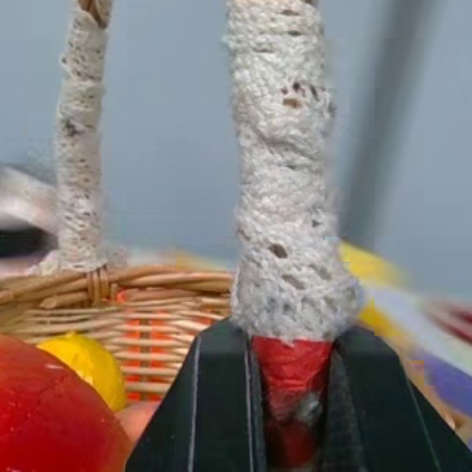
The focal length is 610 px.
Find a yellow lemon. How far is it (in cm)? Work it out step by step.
Position in the image: (92, 362)
Endpoints: (58, 336), (124, 392)
Size in the image = √((124 - 58)² + (392 - 336)²) = 87 px
Physical size ≈ 3.4 cm
Depth = focal length × physical size / size in the image = 610 × 3.4 / 87 = 23.8 cm
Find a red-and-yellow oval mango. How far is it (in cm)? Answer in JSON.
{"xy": [10, 441], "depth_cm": 14.4}
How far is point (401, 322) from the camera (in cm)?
58.8
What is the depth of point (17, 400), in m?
0.15
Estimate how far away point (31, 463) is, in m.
0.14
